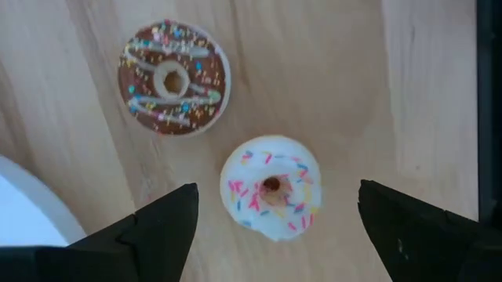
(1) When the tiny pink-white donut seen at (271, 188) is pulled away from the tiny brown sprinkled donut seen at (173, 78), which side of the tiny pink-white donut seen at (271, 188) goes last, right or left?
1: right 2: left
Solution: 2
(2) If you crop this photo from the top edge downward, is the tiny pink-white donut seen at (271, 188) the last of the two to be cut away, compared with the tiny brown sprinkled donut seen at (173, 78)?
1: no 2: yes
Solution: 2
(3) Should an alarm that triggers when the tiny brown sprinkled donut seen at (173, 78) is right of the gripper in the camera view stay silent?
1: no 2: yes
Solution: 2
